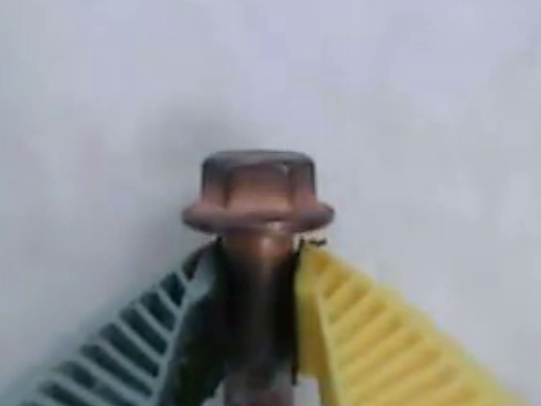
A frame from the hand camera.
Tell me how far into the scene the spot at pixel (307, 274) sits, measured from the camera. Roughly 11.6 centimeters.
distance from camera to the copper bolt at (253, 199)? Roughly 11.4 centimeters from the viewpoint.
How far is the spot at pixel (470, 30) from me, looking through this camera? About 14.0 centimeters from the camera.
